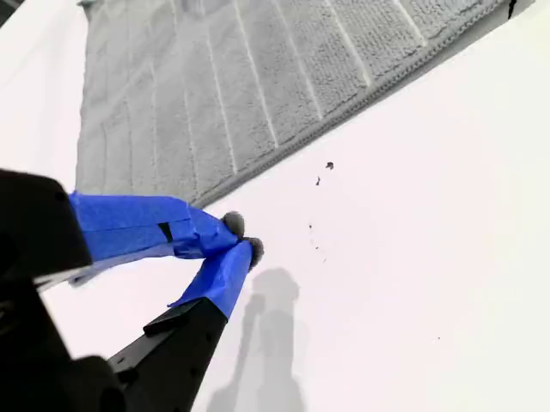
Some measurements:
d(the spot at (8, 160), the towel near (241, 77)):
36.1cm
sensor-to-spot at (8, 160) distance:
44.4cm
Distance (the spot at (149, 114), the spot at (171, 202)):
19.1cm
